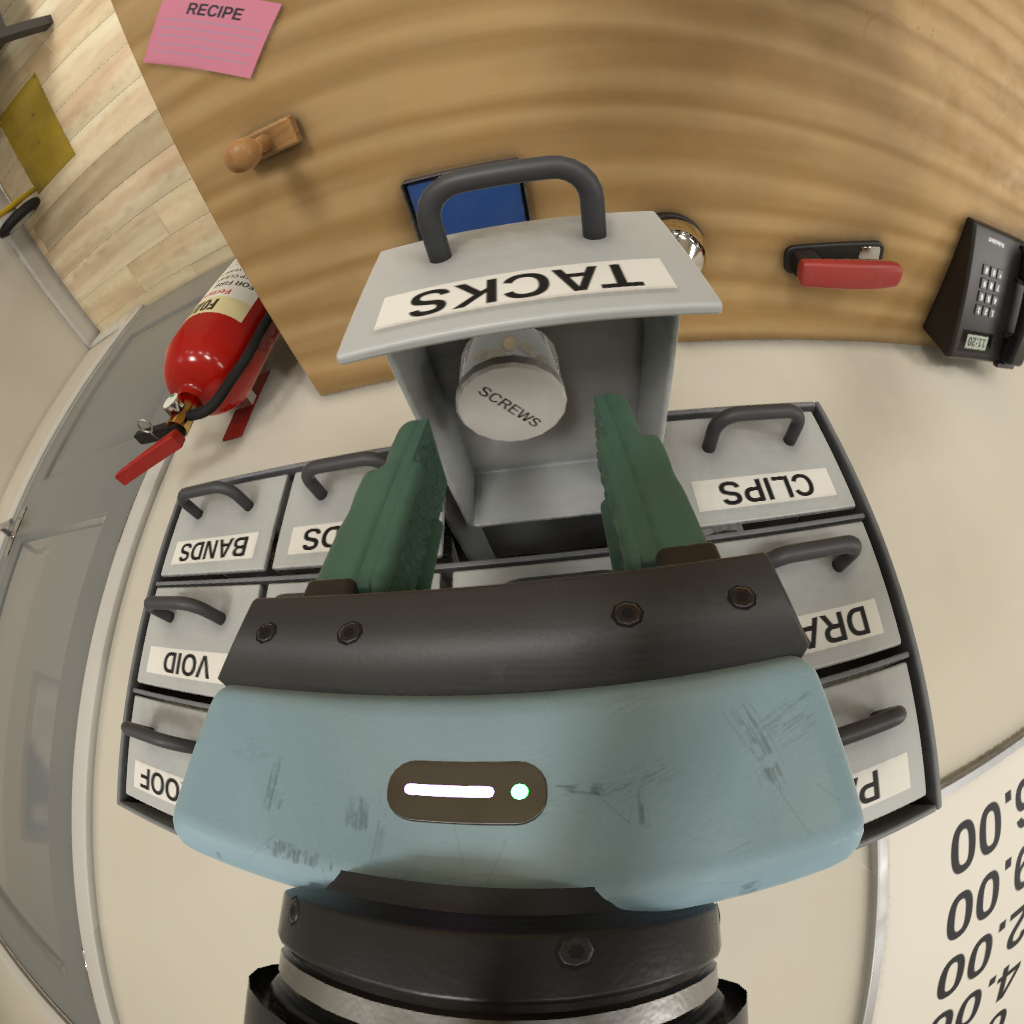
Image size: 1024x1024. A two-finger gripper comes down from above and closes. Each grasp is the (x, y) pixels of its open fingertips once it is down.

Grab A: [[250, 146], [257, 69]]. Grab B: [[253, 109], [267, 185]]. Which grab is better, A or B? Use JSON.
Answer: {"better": "B", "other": "finger_hits_object"}

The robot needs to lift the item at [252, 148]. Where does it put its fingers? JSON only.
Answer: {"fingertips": [[240, 126], [264, 173]]}

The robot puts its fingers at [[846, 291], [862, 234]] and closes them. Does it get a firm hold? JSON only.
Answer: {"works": true}

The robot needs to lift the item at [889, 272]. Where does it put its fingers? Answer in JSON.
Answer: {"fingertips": [[837, 292], [840, 234]]}

